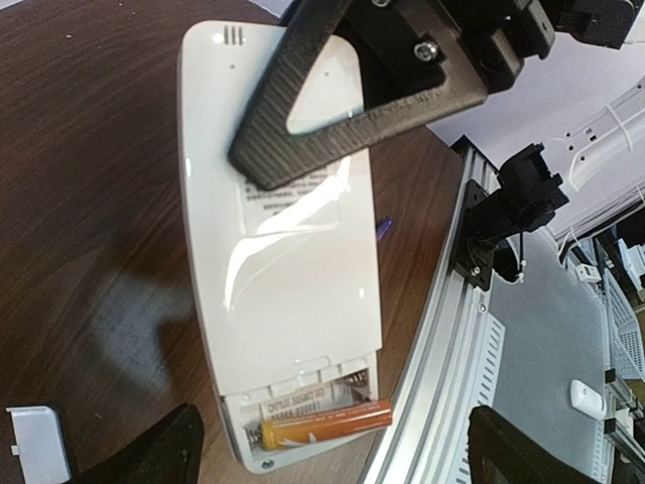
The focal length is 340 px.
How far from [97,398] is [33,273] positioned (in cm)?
10.3

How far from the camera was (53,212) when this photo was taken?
20.7 cm

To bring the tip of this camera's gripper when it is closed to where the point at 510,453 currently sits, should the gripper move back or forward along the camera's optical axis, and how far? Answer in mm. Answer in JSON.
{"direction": "back", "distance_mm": 28}

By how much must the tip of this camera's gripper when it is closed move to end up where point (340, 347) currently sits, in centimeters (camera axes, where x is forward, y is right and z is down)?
(0.6, 0.2, -2.5)

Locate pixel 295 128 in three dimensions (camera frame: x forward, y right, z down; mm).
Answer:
(84, -9, -32)

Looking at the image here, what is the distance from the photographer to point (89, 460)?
0.153 metres

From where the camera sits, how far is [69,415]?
0.159 metres

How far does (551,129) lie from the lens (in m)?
0.498

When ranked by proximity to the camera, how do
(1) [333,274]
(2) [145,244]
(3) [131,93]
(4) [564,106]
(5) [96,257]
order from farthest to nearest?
(4) [564,106]
(3) [131,93]
(2) [145,244]
(5) [96,257]
(1) [333,274]

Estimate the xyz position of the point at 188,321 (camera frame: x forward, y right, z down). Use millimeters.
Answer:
(231, -104, 50)

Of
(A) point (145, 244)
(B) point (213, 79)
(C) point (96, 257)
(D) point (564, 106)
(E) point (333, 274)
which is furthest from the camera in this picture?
(D) point (564, 106)

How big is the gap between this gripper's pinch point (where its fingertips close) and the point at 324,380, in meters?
0.015

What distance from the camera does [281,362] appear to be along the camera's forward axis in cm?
9.1

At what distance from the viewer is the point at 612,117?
25.9 centimetres

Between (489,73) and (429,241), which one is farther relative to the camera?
(429,241)

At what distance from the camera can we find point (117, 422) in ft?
0.572

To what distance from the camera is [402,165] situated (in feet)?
1.464

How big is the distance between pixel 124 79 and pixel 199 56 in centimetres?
32.5

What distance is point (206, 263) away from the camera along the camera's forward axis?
79 millimetres

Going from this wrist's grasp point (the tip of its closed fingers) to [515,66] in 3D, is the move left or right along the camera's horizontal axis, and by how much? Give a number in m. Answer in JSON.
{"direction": "right", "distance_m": 0.056}

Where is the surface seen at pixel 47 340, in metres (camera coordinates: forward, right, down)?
(0.171, -0.194, 0.060)

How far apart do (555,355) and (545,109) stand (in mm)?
417

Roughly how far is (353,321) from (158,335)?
176 mm

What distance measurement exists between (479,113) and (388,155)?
0.250 metres

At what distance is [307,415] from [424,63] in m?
0.112

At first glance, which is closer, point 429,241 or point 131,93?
point 131,93

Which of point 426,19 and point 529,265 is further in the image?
point 529,265
